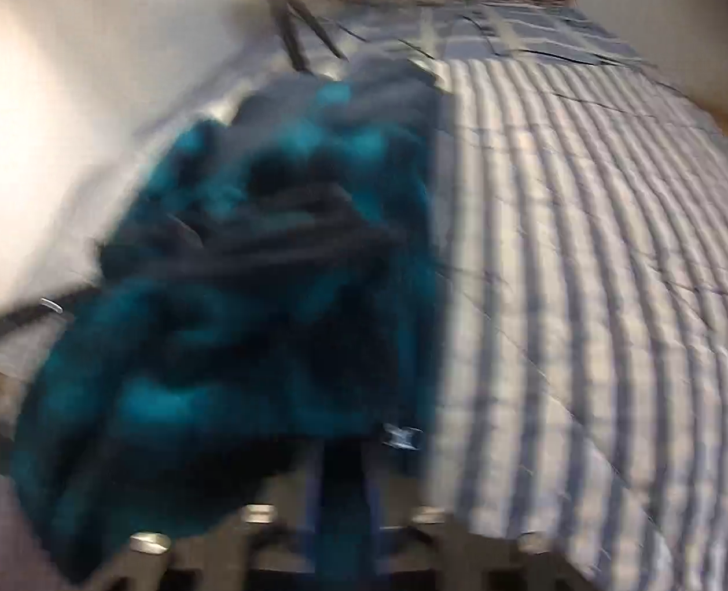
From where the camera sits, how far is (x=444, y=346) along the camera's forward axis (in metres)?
0.163

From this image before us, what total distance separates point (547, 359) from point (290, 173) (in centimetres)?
15.5

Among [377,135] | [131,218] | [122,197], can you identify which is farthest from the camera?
[122,197]

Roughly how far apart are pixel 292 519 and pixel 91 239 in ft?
1.543

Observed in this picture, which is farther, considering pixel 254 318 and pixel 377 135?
pixel 377 135

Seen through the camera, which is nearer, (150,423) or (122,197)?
(150,423)

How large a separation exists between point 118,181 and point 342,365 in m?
0.547

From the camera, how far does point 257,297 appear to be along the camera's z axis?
0.128 metres

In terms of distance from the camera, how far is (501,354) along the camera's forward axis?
0.154 meters

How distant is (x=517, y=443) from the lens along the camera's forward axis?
0.131m

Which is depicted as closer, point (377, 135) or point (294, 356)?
point (294, 356)

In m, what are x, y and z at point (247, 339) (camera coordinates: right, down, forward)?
(-0.043, 0.016, 0.128)

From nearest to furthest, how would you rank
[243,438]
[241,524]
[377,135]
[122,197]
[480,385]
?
[241,524], [243,438], [480,385], [377,135], [122,197]

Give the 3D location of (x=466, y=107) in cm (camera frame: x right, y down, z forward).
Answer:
(9.5, -17.4, 28.4)

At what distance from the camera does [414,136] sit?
0.195 m

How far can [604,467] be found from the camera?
0.113 metres

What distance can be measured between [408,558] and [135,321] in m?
0.142

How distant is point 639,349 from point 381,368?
13.1cm

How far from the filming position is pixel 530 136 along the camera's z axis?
24.2 centimetres

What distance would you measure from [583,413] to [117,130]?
847mm

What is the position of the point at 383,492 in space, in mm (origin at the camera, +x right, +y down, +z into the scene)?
(6, 50, 80)

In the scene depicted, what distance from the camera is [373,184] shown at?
168mm

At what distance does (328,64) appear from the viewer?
1.624ft
